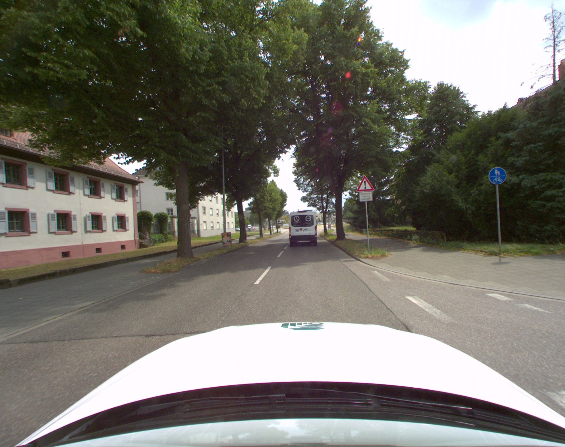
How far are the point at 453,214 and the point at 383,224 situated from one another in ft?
113

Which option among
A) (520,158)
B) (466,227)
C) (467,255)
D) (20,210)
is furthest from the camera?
(20,210)

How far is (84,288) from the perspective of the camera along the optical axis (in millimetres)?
7827

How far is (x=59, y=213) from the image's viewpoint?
20.4 meters

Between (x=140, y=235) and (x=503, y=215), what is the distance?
1296 inches

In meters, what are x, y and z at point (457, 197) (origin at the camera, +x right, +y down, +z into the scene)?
(7.97, -1.15, 11.24)

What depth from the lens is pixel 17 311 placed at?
19.0ft

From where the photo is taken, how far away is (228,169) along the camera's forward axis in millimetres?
21553

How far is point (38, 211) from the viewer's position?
1888 centimetres

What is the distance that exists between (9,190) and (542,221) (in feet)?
94.0

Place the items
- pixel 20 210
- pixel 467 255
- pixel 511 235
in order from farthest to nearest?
pixel 20 210 > pixel 511 235 > pixel 467 255

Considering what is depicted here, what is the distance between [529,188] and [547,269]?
504 cm

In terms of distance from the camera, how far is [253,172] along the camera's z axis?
24.7 meters

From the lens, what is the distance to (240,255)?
15067mm

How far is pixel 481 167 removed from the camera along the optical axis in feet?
39.0

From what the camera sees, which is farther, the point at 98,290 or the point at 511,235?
the point at 511,235

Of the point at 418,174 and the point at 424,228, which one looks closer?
the point at 424,228

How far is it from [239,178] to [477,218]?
17.1 m

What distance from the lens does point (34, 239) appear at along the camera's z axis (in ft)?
60.8

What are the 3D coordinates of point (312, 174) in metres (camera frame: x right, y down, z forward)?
(2.62, -4.09, 21.93)

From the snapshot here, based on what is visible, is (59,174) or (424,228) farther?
(59,174)

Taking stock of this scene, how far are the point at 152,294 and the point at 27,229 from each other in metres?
17.7

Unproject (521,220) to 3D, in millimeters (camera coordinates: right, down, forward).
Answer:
(10401, -104, 10595)
